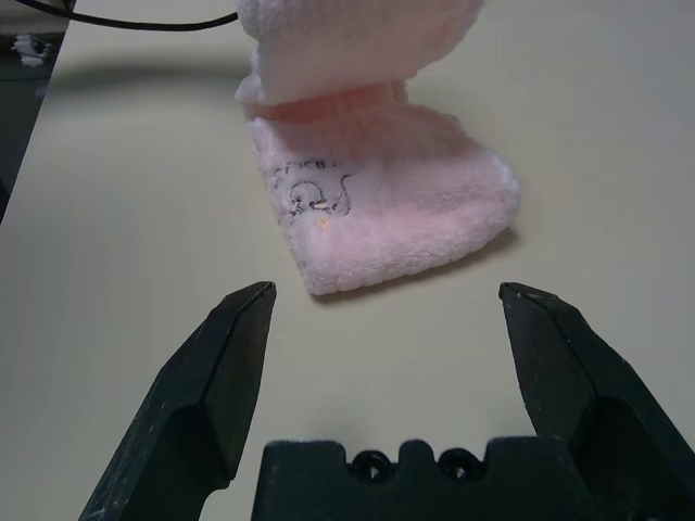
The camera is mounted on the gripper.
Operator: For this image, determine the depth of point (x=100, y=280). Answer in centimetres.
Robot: About 20.4 cm from the camera.
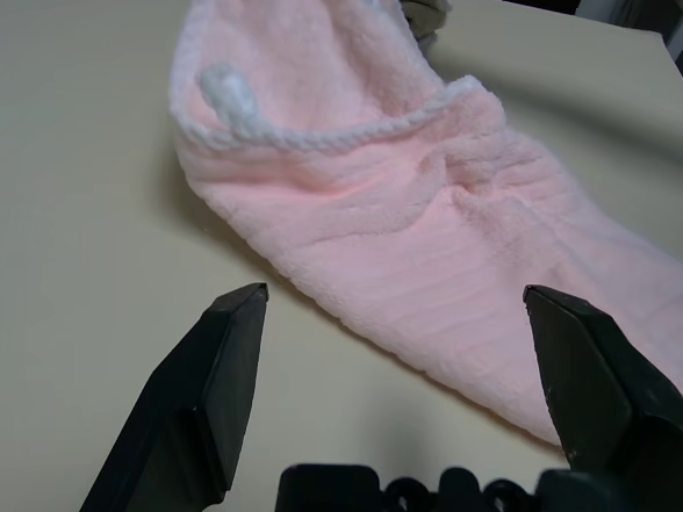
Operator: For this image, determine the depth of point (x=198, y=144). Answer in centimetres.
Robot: About 21.8 cm from the camera.
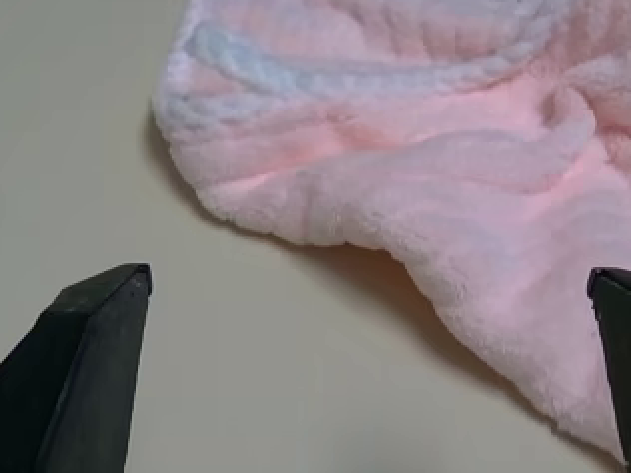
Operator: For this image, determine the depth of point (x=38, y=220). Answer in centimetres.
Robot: About 24.9 cm from the camera.
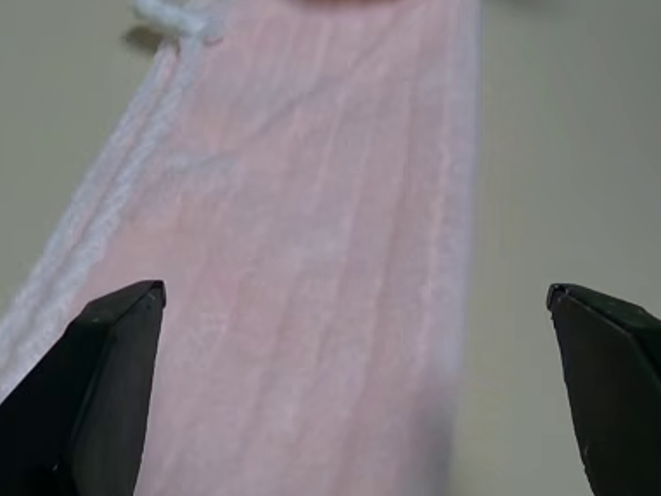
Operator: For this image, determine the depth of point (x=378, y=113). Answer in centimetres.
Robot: About 25.3 cm from the camera.
